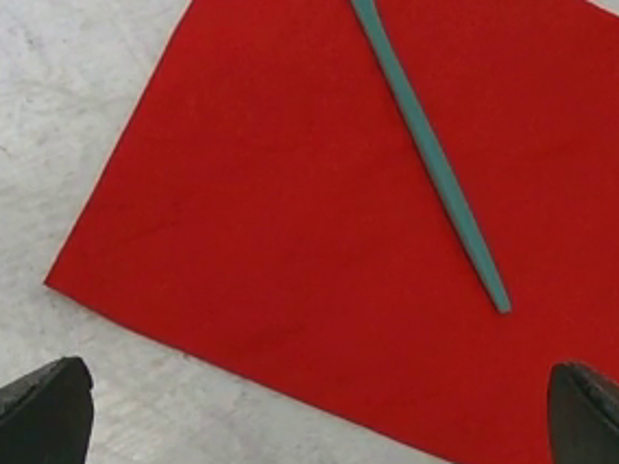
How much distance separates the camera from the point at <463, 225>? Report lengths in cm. It's 31.0 centimetres away.
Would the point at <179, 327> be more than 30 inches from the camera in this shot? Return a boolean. false
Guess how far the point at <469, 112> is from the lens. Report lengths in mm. 330 millimetres from the camera.
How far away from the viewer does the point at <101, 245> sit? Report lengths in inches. Somewhere near 11.1 inches.
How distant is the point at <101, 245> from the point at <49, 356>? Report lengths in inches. They're about 1.6 inches apart.
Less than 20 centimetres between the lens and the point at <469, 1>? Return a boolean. false
